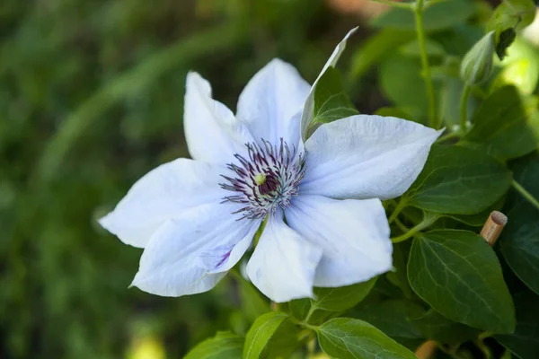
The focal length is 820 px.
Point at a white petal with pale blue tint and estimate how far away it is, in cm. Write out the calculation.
Location: (366, 158)
Edge pixels: (307, 170), (440, 133)
Apparent span = sqrt((440 - 307)**2 + (170 - 133)**2) = 138 px
Actual span ~ 5.4 cm
Distance from the camera = focal length * actual span / apparent span = 820 * 5.4 / 138 = 32.1 cm
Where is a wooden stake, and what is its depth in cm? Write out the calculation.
Location: (493, 227)
Edge pixels: (487, 242), (500, 212)
Apparent span = sqrt((500 - 487)**2 + (242 - 212)**2) = 33 px
Actual span ~ 1.3 cm
Distance from the camera = focal length * actual span / apparent span = 820 * 1.3 / 33 = 32.3 cm
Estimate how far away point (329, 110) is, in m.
0.334
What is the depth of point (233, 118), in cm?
36.8
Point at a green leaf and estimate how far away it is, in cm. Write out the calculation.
Location: (524, 226)
Edge pixels: (524, 282), (527, 156)
Apparent span = sqrt((527 - 524)**2 + (282 - 156)**2) = 126 px
Actual span ~ 5.4 cm
Distance from the camera = focal length * actual span / apparent span = 820 * 5.4 / 126 = 35.1 cm
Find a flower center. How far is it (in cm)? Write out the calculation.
Location: (265, 179)
Edge pixels: (234, 212), (296, 151)
Apparent span = sqrt((296 - 234)**2 + (212 - 151)**2) = 87 px
Actual span ~ 3.9 cm
Distance from the camera = focal length * actual span / apparent span = 820 * 3.9 / 87 = 36.8 cm
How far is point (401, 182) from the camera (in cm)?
31.4
